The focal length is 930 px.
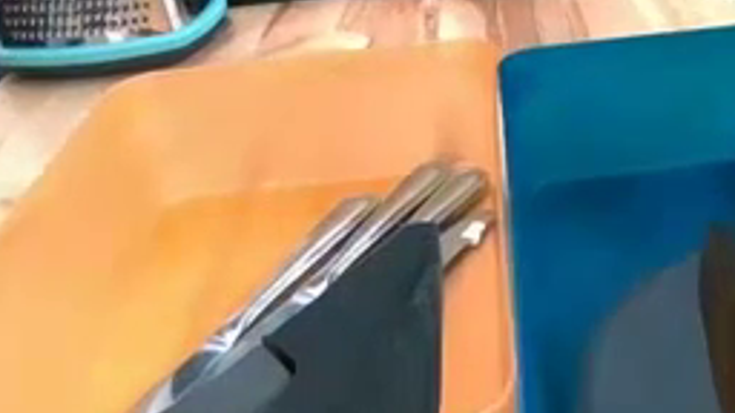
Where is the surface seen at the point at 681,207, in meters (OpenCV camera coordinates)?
(0.140, 0.001, 0.406)

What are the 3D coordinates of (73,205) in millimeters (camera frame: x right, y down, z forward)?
(-120, -2, 408)

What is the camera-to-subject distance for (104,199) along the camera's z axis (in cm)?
43.2

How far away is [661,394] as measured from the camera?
311 millimetres

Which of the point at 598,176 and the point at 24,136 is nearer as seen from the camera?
the point at 598,176

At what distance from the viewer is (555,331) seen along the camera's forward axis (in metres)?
0.355

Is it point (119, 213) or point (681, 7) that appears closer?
point (119, 213)

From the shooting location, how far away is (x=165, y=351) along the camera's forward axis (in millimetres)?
386

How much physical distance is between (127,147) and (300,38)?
0.245m

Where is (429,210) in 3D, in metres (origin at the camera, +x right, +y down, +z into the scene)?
(0.028, 0.001, 0.410)

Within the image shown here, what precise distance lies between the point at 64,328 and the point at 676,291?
0.777 feet

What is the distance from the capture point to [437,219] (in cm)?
40.9

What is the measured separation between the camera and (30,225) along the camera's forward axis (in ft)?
1.233

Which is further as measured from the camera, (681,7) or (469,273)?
(681,7)

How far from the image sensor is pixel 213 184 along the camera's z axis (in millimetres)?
472

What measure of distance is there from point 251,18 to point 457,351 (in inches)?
17.46

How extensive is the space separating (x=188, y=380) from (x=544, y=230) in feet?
0.524

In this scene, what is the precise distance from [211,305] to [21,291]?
74 mm

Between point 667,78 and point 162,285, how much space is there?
0.805 feet

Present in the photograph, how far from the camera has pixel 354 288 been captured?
90 mm

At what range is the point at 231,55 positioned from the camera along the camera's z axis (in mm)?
661
